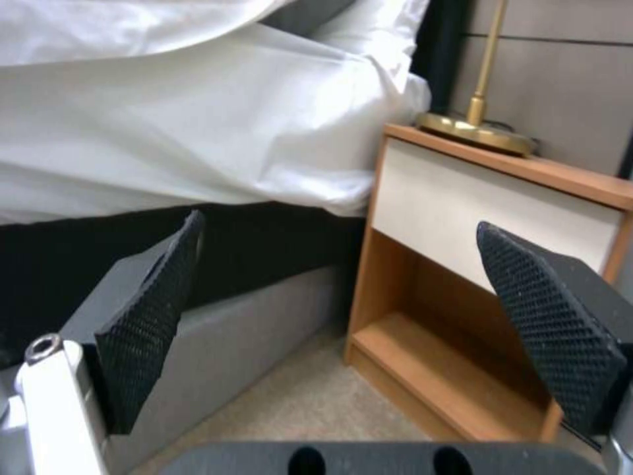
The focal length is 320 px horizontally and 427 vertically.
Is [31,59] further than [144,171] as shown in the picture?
No

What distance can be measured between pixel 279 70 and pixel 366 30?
0.275 meters

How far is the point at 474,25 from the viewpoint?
751 millimetres

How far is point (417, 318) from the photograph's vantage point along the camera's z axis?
840mm

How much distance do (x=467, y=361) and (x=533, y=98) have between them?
0.459 metres

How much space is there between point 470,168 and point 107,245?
53.0 cm

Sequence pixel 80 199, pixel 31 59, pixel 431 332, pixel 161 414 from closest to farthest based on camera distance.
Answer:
pixel 31 59 → pixel 80 199 → pixel 161 414 → pixel 431 332

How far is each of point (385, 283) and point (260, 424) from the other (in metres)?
0.368

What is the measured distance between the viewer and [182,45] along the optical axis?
1.106ft

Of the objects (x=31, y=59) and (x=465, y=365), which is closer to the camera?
(x=31, y=59)

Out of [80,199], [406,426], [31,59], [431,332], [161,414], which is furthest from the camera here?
[431,332]

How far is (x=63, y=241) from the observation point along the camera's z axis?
37.2 cm

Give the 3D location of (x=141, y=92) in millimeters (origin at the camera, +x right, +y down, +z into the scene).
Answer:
(-177, -113, 325)

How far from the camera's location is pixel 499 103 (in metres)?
0.734

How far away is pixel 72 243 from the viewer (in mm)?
378

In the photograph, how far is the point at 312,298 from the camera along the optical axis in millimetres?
784

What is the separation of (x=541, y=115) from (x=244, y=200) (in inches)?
25.27

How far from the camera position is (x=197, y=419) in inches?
22.73

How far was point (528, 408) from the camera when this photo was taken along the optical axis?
64.6 centimetres

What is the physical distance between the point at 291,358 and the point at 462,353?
405mm

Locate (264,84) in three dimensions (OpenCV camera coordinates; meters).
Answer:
(-0.069, -0.159, 0.436)

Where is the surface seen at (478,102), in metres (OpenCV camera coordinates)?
(0.318, -0.201, 0.620)

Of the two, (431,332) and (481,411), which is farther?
(431,332)
